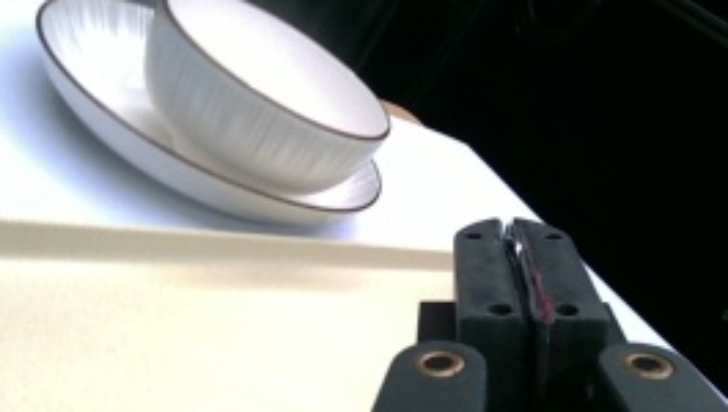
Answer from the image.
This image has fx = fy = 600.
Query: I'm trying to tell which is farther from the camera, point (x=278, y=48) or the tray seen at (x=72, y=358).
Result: point (x=278, y=48)
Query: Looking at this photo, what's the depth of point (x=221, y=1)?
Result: 317 millimetres
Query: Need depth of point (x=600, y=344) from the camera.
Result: 73 millimetres
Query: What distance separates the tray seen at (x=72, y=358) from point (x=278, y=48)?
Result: 204 millimetres
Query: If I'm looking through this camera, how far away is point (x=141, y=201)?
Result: 273 millimetres
